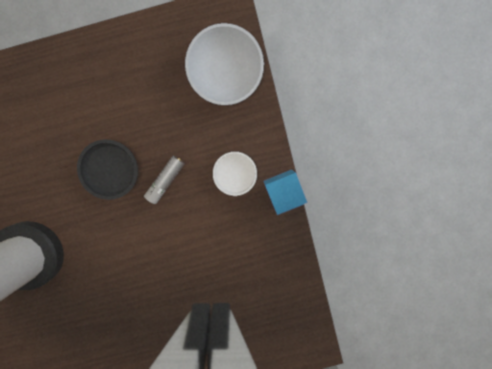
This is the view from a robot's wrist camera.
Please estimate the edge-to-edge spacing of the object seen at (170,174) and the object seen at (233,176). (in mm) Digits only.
39
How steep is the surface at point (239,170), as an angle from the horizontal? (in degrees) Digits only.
0
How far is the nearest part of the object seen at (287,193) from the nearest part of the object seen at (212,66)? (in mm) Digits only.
103
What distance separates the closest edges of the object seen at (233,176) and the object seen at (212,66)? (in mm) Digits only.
59
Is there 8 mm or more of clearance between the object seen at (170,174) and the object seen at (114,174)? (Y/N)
Y
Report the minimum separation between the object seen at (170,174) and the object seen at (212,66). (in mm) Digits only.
82
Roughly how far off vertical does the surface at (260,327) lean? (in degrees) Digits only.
90
